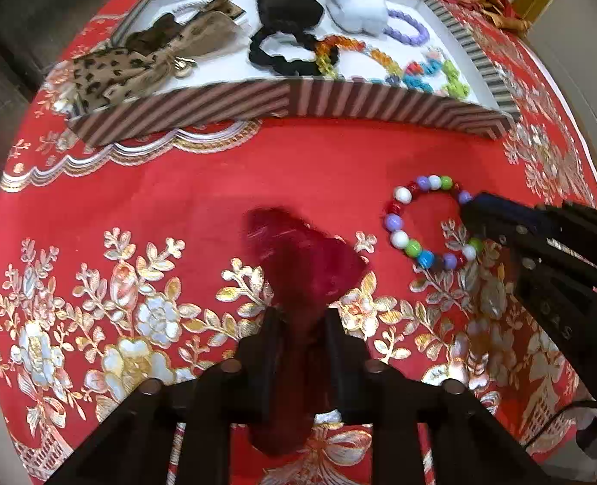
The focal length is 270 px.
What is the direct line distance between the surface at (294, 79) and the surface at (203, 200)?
Looks like 8 centimeters.
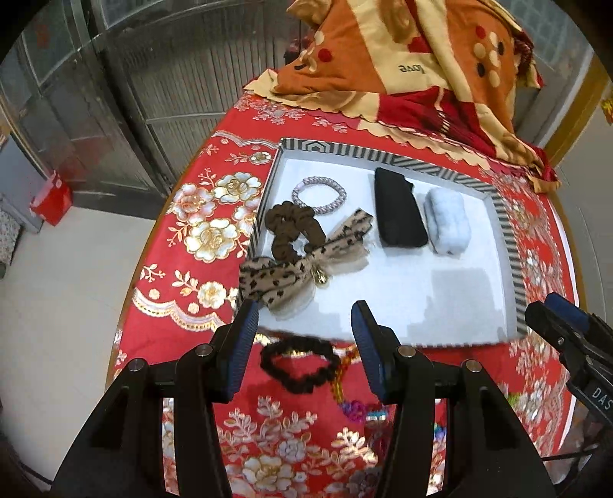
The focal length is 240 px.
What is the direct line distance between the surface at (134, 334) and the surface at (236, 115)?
Looks like 37 centimeters.
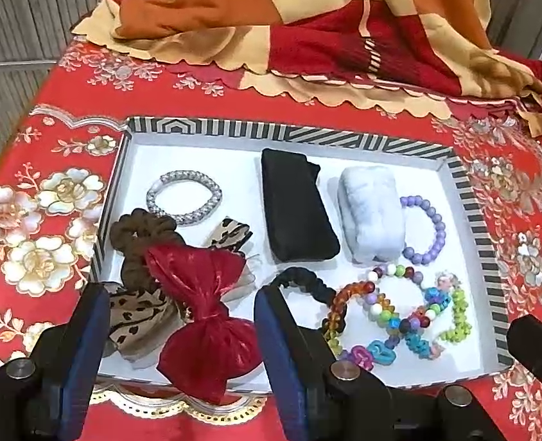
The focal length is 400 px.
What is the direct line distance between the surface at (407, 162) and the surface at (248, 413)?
Looks like 29 centimeters.
